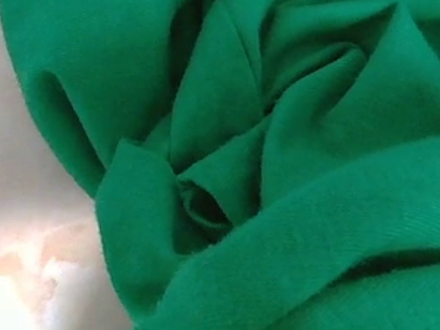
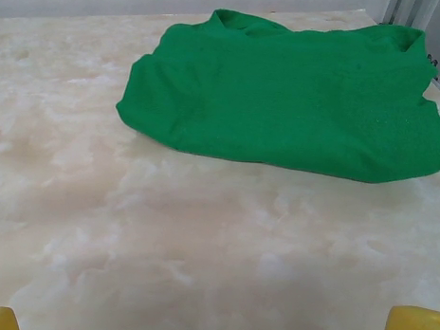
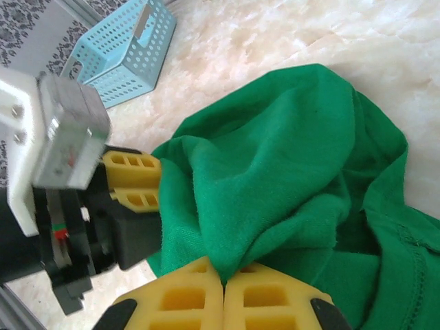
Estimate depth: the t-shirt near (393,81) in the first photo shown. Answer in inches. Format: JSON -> {"result_in": 5.8}
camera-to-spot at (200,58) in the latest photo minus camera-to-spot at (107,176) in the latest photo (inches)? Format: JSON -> {"result_in": 11.1}
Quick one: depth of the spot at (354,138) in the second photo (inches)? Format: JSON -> {"result_in": 9.0}
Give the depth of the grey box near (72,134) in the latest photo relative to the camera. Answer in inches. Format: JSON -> {"result_in": 4.5}
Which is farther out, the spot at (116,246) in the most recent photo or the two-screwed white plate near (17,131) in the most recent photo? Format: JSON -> {"result": "spot at (116,246) in the most recent photo"}
